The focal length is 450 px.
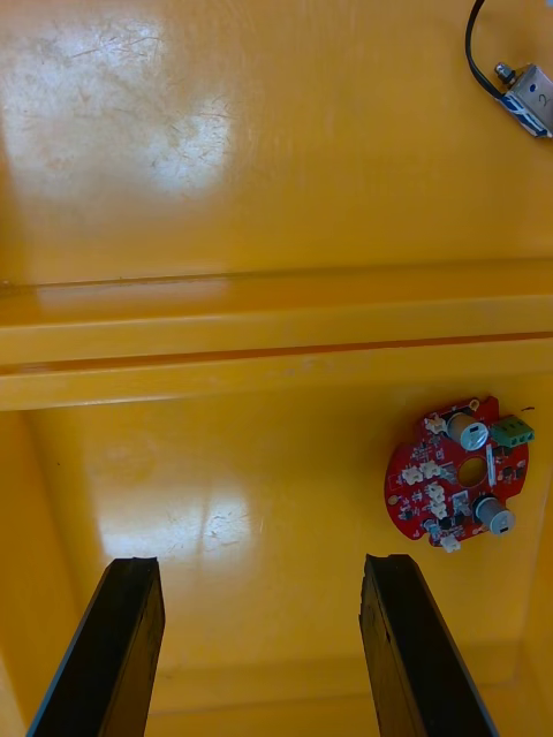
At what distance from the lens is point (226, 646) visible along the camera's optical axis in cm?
30.3

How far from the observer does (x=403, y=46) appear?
0.198 m

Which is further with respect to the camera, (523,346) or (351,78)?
(351,78)

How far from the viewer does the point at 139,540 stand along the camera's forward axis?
0.273 m

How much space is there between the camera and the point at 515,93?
0.193 meters

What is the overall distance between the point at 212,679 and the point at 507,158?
1.208ft

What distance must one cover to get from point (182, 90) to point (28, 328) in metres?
0.124

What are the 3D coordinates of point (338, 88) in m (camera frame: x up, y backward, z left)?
(0.121, -0.202, -0.033)

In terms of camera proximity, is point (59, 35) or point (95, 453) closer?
point (59, 35)

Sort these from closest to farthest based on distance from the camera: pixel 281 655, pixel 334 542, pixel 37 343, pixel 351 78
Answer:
1. pixel 37 343
2. pixel 351 78
3. pixel 334 542
4. pixel 281 655

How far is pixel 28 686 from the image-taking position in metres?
0.241

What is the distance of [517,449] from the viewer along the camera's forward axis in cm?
26.2

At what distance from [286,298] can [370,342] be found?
0.126 ft

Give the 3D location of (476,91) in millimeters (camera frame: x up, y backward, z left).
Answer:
(122, -205, -96)

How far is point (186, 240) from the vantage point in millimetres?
221

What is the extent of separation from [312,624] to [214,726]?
0.106 meters

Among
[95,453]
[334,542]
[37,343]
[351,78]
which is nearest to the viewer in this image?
[37,343]

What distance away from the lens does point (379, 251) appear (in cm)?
22.6

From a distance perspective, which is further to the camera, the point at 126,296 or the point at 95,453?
the point at 95,453

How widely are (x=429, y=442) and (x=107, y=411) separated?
0.176m

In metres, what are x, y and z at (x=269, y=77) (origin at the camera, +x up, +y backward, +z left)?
(0.125, -0.200, -0.001)

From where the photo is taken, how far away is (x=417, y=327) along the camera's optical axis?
173 mm

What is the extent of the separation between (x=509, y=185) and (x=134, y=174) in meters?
0.181
